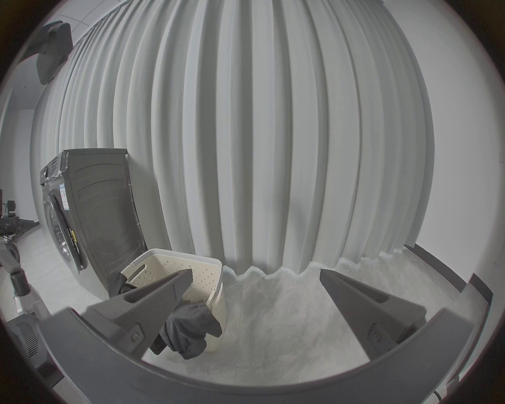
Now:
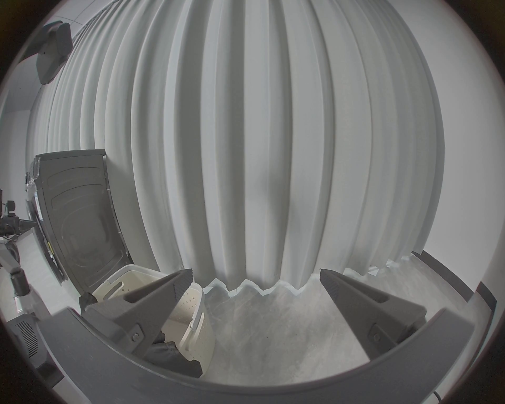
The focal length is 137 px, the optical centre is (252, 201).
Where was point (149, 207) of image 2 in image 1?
[169, 200]
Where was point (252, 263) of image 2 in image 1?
[258, 251]
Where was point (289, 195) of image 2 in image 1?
[289, 190]
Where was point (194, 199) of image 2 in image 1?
[210, 193]
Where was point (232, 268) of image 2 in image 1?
[241, 254]
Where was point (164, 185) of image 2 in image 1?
[182, 182]
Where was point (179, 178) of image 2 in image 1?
[199, 175]
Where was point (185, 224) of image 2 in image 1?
[202, 214]
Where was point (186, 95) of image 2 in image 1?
[205, 105]
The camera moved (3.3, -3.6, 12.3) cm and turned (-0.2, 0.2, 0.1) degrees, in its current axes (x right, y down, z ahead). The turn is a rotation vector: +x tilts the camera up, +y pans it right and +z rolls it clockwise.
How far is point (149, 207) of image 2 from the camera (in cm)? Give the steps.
In image 1: (169, 200)
Lens distortion: too large to triangulate
Depth ≈ 57.2 cm
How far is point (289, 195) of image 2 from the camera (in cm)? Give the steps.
In image 1: (289, 190)
Lens distortion: small
With the camera's turn undone = (289, 190) rotated by (0.2, -0.2, -0.1) degrees = (288, 189)
Disparity in y = 189 - 195 = -6 px, too small to triangulate
Depth ≈ 60.4 cm
